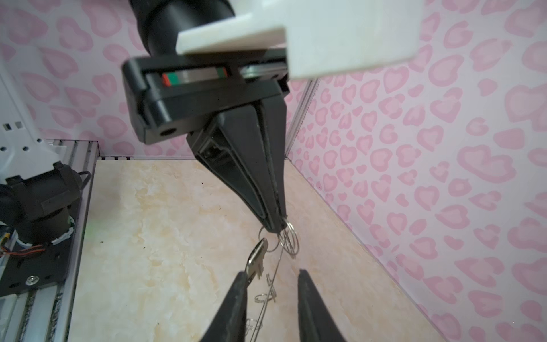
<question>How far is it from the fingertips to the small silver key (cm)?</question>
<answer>4.3cm</answer>
